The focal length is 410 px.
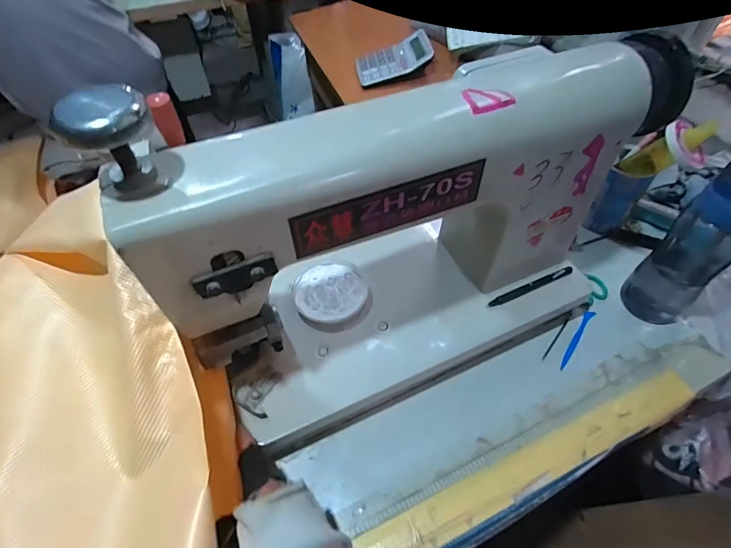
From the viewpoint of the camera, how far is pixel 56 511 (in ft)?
0.864

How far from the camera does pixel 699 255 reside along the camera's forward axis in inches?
18.43

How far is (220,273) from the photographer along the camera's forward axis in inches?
11.55

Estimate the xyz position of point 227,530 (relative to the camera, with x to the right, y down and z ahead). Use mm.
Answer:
(-102, 190, 300)

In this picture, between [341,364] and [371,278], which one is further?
[371,278]

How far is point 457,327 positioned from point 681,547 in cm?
39.5

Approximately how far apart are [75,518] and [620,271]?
2.117 feet

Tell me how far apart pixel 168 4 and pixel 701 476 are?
1.801 m

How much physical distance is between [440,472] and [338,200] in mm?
308

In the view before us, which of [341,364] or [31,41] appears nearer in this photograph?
[341,364]

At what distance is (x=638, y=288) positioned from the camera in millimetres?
534

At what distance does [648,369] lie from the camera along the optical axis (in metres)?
0.489

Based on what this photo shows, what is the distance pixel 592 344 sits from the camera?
52.5 centimetres

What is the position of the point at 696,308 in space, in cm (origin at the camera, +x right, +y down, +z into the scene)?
(44.3, 4.6, 54.5)

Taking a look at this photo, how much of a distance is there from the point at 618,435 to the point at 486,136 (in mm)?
355

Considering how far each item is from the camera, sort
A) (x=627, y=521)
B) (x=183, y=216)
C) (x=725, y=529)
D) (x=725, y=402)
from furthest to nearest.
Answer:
1. (x=627, y=521)
2. (x=725, y=402)
3. (x=725, y=529)
4. (x=183, y=216)

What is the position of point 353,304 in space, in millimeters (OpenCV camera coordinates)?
(-14, 37, 493)

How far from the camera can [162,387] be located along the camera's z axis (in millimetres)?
306

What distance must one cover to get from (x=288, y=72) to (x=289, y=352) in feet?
4.299

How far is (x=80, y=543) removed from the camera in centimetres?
25.5

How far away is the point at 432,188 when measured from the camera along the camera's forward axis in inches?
12.82

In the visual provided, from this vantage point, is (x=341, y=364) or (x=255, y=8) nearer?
(x=341, y=364)

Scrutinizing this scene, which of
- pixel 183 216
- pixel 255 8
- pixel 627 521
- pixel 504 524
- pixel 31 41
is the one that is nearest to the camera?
pixel 183 216
